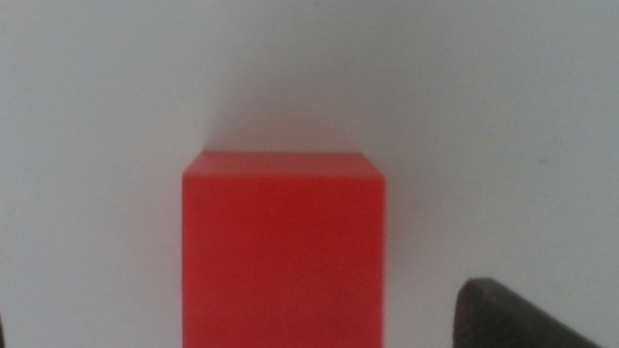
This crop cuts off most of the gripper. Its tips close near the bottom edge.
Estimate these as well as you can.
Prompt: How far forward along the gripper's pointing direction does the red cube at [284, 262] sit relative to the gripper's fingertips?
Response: about 5.0 centimetres

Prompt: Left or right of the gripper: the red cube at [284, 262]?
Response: right

